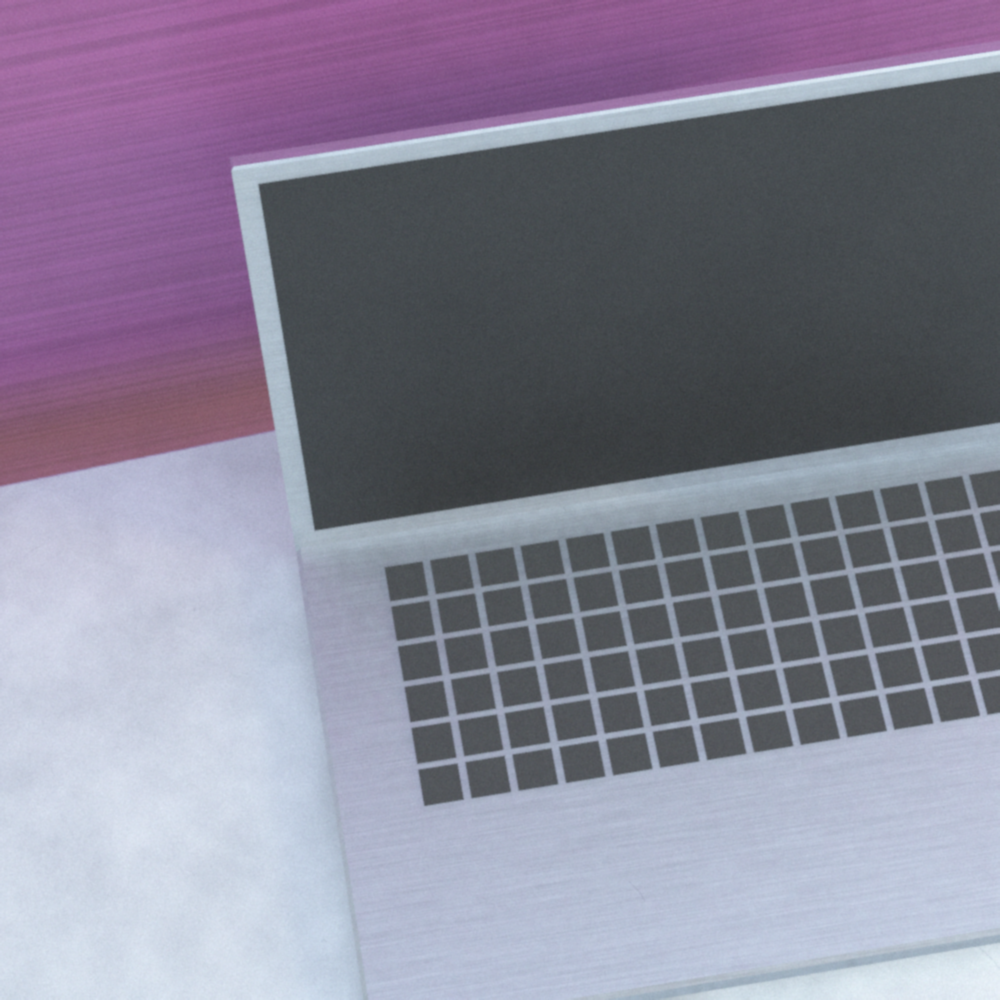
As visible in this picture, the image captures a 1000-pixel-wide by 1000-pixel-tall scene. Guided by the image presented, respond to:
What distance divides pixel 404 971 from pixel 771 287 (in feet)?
1.001

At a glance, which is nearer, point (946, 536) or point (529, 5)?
point (529, 5)

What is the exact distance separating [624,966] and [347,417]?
0.245 metres

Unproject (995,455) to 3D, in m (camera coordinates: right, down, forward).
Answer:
(0.208, -0.019, 1.380)

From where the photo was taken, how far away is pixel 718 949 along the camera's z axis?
126.8 cm

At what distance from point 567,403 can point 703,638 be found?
11.1cm

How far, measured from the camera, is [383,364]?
1.305 m

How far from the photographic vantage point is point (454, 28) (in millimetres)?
1275

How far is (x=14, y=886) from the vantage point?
4.287ft

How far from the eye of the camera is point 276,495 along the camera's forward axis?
1398 mm

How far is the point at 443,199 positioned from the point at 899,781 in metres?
0.293

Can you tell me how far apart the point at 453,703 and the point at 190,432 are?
21.5 centimetres

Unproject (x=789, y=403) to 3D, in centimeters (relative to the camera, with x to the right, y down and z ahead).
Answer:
(11.9, -4.0, 135.3)

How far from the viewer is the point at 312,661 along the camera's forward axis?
1.343m

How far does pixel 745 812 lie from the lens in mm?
1298

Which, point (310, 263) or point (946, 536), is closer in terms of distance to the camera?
point (310, 263)

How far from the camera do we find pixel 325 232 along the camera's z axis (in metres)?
1.253

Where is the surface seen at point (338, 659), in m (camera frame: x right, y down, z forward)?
(-0.066, 0.065, 1.341)

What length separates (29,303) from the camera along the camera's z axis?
4.471 feet

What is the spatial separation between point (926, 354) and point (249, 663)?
0.305m
